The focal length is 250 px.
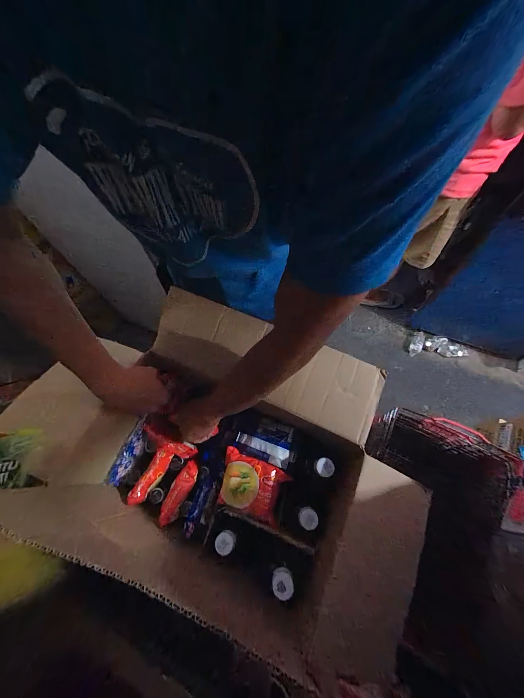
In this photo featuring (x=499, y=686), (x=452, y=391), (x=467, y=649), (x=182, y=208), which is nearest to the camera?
(x=182, y=208)

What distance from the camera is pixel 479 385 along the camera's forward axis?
1116 millimetres

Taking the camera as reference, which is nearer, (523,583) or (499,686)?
(523,583)

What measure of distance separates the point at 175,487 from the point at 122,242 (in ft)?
1.622

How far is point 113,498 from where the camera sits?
0.497 metres

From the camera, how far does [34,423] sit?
1.343 feet

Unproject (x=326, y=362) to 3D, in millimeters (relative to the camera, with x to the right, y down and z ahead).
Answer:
(109, 23, 425)

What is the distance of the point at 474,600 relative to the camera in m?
0.537

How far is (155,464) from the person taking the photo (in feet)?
1.664

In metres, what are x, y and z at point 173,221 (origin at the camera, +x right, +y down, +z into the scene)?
(-0.097, -0.140, 0.280)

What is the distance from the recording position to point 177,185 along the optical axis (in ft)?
0.831

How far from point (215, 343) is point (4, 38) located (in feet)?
1.193

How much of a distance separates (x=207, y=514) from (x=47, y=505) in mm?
253

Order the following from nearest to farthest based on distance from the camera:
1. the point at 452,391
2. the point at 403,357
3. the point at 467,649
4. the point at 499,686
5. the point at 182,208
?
1. the point at 182,208
2. the point at 499,686
3. the point at 467,649
4. the point at 452,391
5. the point at 403,357

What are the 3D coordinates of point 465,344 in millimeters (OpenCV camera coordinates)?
(1081, -23, 1347)

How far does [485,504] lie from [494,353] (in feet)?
3.252

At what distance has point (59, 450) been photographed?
41.0 cm

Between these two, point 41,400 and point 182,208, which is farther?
point 41,400

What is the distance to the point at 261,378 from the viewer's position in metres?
0.346

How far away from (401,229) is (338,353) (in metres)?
0.268

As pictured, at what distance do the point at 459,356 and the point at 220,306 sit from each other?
1.292 metres

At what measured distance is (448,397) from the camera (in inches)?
46.26

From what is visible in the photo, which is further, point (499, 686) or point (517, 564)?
point (499, 686)
